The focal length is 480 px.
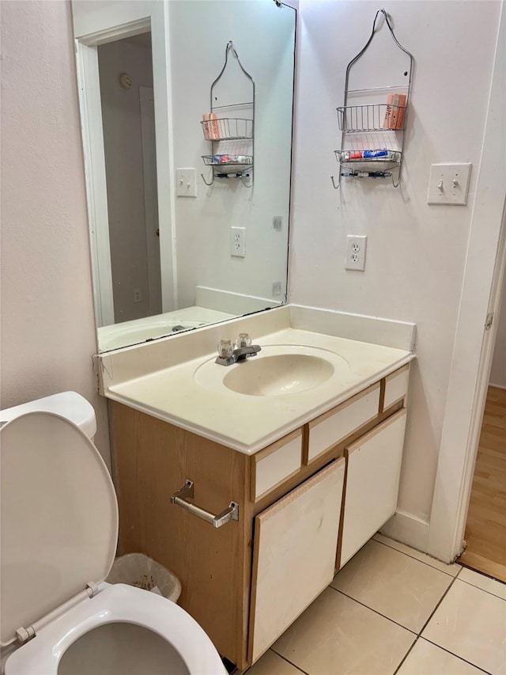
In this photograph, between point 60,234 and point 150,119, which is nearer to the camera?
point 60,234

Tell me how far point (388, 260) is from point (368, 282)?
0.36 ft

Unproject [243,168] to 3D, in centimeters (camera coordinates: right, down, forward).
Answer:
(-3, -63, 178)

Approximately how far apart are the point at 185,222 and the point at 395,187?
0.72m

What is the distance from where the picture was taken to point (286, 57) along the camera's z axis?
176 centimetres

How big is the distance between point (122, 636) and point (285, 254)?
4.58 feet

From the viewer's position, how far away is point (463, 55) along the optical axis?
1.42 metres

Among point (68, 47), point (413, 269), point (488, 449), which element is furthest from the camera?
point (488, 449)

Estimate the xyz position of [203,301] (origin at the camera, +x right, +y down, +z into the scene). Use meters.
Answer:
(-0.18, -0.13, 1.70)

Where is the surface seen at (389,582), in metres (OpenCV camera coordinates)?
(0.49, 0.87, 1.70)

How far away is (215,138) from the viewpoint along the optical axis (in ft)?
5.44

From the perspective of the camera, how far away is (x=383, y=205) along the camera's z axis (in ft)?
5.45

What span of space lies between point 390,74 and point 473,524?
177cm

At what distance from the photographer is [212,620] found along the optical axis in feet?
4.17

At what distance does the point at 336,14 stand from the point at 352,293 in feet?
3.13

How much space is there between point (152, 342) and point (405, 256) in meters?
0.91

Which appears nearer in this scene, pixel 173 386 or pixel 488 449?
pixel 173 386

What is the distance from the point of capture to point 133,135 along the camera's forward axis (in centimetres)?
138

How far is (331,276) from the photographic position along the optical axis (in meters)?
1.84

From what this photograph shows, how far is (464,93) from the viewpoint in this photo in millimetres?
1443

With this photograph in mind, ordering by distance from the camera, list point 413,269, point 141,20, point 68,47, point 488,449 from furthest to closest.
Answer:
point 488,449 > point 413,269 > point 141,20 > point 68,47

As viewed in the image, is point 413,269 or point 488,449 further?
point 488,449

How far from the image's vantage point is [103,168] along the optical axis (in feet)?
4.18
